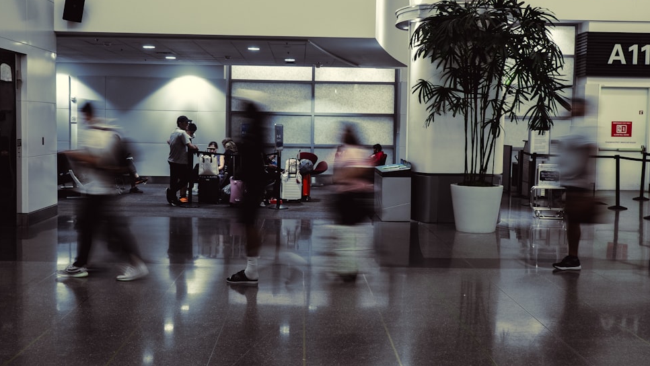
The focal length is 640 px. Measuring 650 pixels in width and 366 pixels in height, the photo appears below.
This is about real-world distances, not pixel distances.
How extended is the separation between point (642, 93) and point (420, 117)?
29.5 ft

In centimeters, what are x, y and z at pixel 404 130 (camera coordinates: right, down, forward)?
(213, -141, 1738)

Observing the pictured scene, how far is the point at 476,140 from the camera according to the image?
9.25 m

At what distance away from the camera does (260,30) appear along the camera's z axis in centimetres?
1066

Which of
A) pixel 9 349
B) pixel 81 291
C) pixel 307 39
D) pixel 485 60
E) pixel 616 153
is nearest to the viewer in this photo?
pixel 9 349

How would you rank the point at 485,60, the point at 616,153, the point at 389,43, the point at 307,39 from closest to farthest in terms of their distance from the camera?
the point at 485,60 → the point at 307,39 → the point at 389,43 → the point at 616,153

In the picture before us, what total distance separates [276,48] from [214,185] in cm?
298

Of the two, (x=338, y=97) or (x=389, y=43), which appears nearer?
(x=389, y=43)

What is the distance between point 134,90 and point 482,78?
10044 millimetres

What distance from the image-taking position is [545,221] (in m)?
10.2

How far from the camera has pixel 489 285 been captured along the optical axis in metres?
5.75

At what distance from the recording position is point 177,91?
16242 millimetres

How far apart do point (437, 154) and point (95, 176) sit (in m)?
5.47

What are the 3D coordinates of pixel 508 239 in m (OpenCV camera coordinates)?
(2.37, 0.73, 8.33)

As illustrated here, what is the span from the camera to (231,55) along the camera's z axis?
13.8 m

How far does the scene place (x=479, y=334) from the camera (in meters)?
4.34

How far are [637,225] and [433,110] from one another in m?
3.56

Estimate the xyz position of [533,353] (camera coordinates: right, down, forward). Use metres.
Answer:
(1.28, 1.04, 3.95)

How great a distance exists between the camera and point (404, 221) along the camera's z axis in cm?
987

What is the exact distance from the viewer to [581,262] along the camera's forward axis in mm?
6894

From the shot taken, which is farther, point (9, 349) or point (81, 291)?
point (81, 291)

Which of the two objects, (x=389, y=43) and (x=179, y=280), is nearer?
(x=179, y=280)

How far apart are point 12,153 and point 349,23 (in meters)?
5.55
